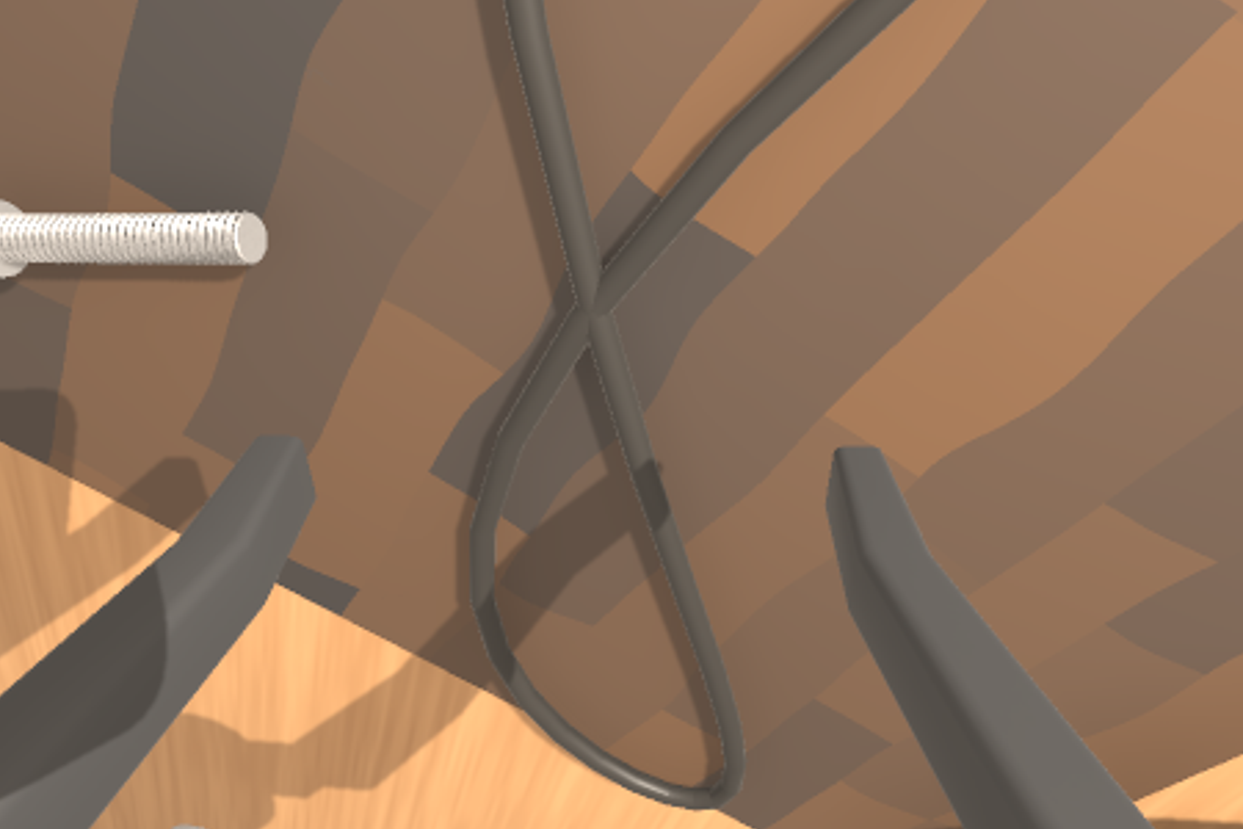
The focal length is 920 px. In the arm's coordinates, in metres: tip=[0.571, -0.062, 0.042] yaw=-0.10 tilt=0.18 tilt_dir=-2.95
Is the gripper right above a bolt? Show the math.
Bolt: pixel (15, 239)
Going straight down, the gripper lands at: (627, 324)
Offset right in the image ≈ -0.096 m
Offset up in the image ≈ 0.009 m
Image right, in the arm's axes = (cos(yaw), sin(yaw)) = (cos(-0.10), sin(-0.10)) = (0.995, -0.100)
Image up, in the arm's axes = (-sin(yaw), cos(yaw)) = (0.100, 0.995)
Move = offset right × image right + offset up × image up = -0.096 × (0.995, -0.100) + 0.009 × (0.100, 0.995) = (-0.095, 0.019) m
New position = tip + move = (0.571, -0.062) + (-0.095, 0.019) = (0.476, -0.043) m
Length of the move = √((-0.095)² + 0.019²) = 0.097 m
Lined up (within 0.02 m)? 0.097 ≥ 0.02, so no
